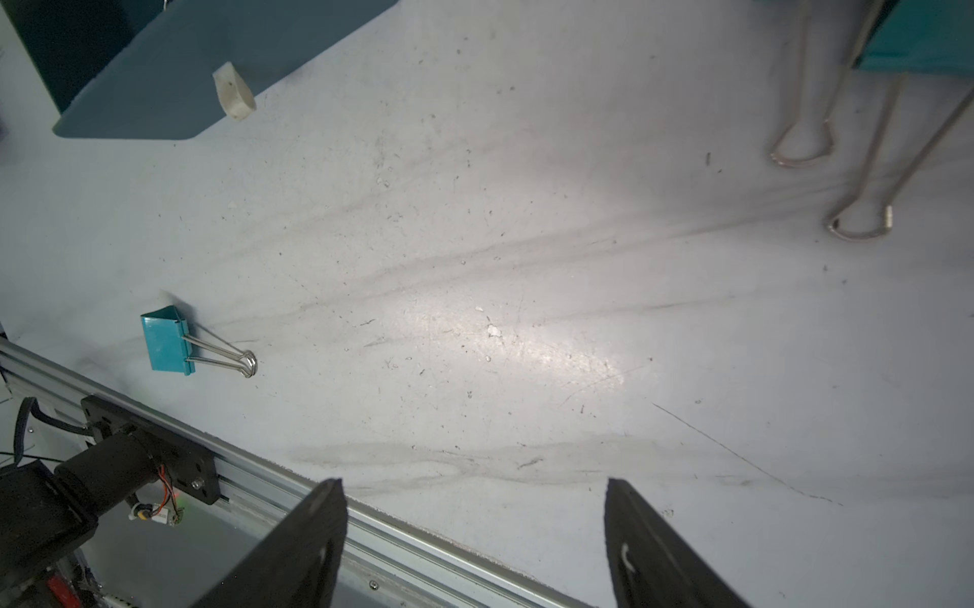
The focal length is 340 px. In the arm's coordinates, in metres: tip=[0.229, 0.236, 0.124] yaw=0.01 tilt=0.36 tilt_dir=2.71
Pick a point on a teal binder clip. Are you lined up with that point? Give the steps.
Teal binder clip: pixel (170, 343)
Going straight down, the gripper lands at: (540, 338)
Offset right in the picture: about -0.306 m
Offset up in the picture: about -0.041 m
Picture right, in the arm's axes = (cos(yaw), sin(yaw)) = (cos(0.01), sin(0.01)) = (1.000, 0.010)
Picture up, in the arm's axes = (-sin(yaw), cos(yaw)) = (-0.010, 1.000)
Move = offset right * picture right + offset up * picture up = -0.306 * (1.000, 0.010) + (-0.041) * (-0.010, 1.000) = (-0.306, -0.044) m
Target = tip + move = (0.229, 0.236) + (-0.306, -0.044) = (-0.077, 0.192) m
Length of the move = sqrt((-0.306)^2 + (-0.044)^2) = 0.309 m
Lined up (within 0.02 m)? 0.309 >= 0.02, so no
